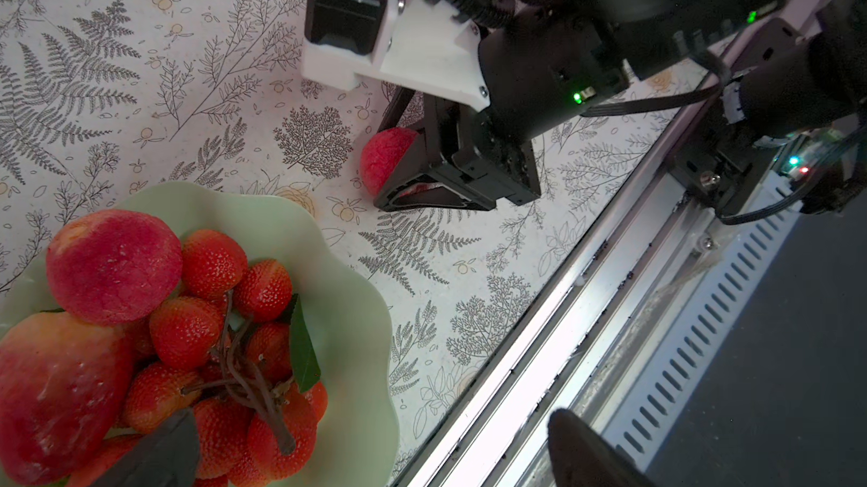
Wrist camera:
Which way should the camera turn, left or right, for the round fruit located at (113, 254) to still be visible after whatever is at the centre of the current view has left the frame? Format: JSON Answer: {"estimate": "left"}
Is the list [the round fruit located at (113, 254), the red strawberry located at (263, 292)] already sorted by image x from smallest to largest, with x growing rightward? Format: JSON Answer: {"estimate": "yes"}
